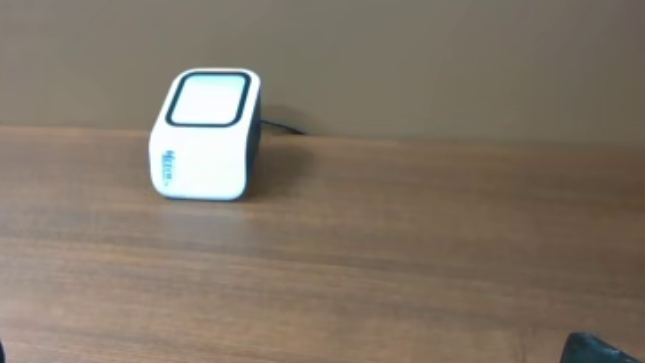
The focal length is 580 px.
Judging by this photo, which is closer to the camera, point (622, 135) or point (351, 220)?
point (351, 220)

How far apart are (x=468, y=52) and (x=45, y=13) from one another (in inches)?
18.32

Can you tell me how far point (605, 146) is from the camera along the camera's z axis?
2.012 feet

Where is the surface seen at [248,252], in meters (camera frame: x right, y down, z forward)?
(-0.058, 0.055, 0.449)

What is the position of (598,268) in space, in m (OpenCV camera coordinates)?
(0.197, 0.062, 0.430)

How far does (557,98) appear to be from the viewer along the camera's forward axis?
1.956ft

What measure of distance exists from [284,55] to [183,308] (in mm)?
316

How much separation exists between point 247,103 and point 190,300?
20.6cm

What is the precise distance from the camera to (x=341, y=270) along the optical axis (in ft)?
1.405

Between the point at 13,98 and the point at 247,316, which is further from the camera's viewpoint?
the point at 13,98

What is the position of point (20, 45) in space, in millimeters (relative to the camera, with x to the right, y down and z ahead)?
(-355, -160, 640)

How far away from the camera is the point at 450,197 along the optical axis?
0.522 metres

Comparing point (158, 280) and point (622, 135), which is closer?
point (158, 280)

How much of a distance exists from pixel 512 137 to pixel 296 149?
229mm

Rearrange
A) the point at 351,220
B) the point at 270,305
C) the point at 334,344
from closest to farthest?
the point at 334,344
the point at 270,305
the point at 351,220

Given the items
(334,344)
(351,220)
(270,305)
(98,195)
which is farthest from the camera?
(98,195)

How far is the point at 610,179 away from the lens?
546mm

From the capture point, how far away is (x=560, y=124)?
60.9cm

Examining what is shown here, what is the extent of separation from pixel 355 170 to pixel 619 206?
0.230 m

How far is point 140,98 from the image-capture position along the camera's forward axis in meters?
0.654

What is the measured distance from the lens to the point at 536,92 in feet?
1.955

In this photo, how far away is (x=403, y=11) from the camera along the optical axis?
572 millimetres

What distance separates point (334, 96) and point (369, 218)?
18.4cm
